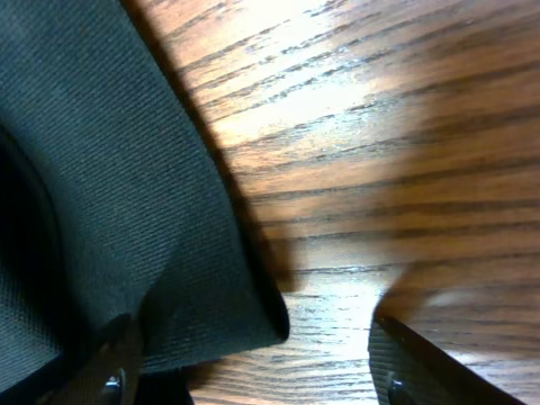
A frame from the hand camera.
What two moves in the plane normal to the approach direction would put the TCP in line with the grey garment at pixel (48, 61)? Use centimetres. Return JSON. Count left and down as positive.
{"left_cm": 4.7, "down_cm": -6.6}
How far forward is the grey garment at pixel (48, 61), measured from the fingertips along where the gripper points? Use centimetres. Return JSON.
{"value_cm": 1.7}
